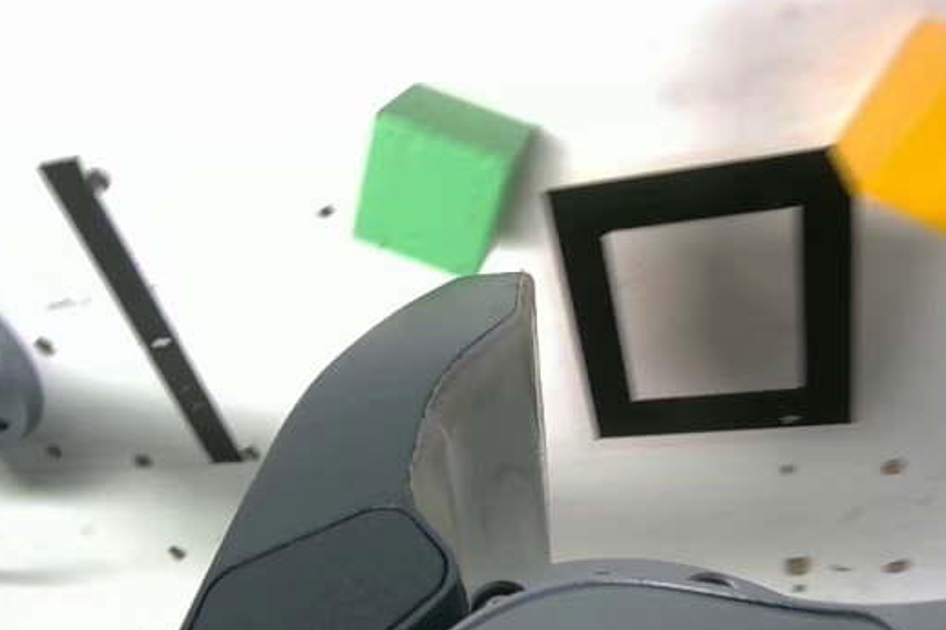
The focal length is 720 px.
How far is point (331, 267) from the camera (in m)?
0.27
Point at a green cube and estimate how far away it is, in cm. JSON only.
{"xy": [446, 154], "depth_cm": 19.5}
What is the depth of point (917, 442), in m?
0.26
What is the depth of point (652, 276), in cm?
24.7
